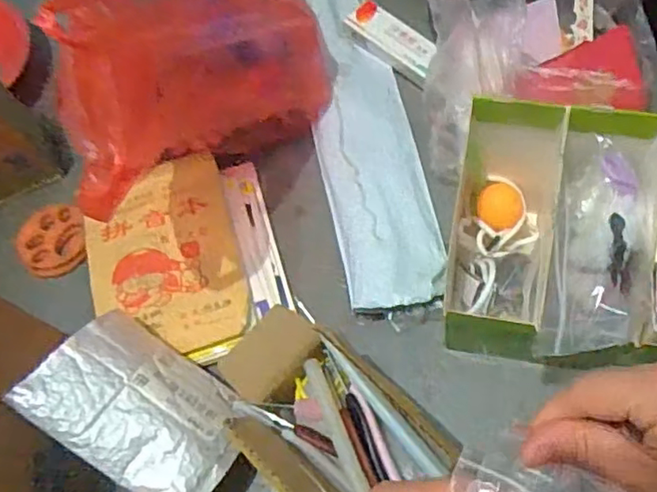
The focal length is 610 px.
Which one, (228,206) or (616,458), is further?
(228,206)

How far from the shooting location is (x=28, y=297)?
2.120ft

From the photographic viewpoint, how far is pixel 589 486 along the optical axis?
247mm

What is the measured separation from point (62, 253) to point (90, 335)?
170 millimetres

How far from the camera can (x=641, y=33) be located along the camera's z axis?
45.9cm

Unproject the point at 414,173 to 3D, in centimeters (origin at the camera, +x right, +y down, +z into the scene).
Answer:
(8.3, -6.9, 56.8)

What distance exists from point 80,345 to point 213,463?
0.416 feet

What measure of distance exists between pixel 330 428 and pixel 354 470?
0.031 m

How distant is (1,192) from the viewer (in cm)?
63.1

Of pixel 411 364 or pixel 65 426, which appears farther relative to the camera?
pixel 411 364

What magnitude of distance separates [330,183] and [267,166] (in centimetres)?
7.4

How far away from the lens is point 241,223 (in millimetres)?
577

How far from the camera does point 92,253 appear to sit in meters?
0.578

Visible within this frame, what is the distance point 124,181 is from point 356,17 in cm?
35.9

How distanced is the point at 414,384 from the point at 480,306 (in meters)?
0.089

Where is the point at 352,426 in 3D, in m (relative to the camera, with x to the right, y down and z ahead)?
(0.017, 0.123, 0.411)

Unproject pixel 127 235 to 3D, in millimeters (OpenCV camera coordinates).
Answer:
(-179, -9, 579)

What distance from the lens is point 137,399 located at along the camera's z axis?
0.450 meters

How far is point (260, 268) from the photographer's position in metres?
0.558

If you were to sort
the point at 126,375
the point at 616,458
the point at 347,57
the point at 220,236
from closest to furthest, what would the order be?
the point at 616,458, the point at 126,375, the point at 220,236, the point at 347,57

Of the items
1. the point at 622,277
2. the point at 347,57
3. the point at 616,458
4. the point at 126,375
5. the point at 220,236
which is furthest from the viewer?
the point at 347,57

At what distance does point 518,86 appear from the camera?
45.7cm
